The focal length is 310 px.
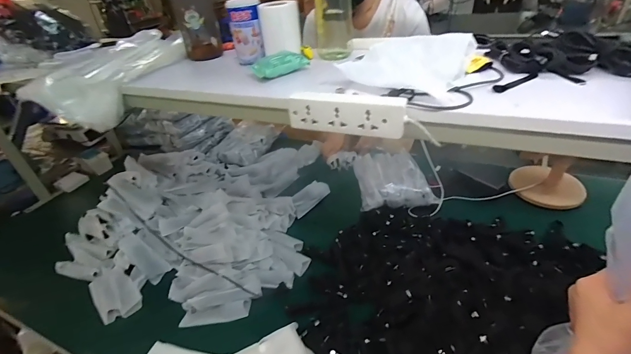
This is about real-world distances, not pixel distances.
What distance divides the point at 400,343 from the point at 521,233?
449mm

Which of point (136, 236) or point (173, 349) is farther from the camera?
point (136, 236)

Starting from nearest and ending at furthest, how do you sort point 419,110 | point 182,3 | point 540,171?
point 419,110 < point 182,3 < point 540,171

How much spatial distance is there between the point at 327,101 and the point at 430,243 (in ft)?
1.602

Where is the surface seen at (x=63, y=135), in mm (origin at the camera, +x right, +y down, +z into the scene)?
(-1066, -177, 1275)

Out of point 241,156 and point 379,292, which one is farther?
point 241,156

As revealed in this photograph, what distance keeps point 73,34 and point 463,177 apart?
1.249m

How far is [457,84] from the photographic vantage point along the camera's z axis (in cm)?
46.9

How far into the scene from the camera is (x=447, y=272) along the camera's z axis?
2.153ft

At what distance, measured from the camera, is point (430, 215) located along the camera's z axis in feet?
2.977

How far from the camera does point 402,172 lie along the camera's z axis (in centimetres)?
100.3

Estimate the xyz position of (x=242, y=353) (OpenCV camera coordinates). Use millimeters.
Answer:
(-147, 355, 624)

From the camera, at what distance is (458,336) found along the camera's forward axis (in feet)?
1.878

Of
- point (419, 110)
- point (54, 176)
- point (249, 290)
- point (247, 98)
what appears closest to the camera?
point (419, 110)

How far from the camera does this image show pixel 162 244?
33.15 inches

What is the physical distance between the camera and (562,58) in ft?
1.511

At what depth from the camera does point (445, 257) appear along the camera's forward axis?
0.682 metres

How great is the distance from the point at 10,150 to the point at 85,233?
0.464 meters

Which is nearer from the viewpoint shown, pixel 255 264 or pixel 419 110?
pixel 419 110

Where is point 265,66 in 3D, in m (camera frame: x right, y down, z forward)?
(-0.091, -0.199, 0.544)

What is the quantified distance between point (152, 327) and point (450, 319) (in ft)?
2.075

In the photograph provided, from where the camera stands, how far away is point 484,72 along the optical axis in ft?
1.598

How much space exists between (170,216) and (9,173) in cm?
68.5
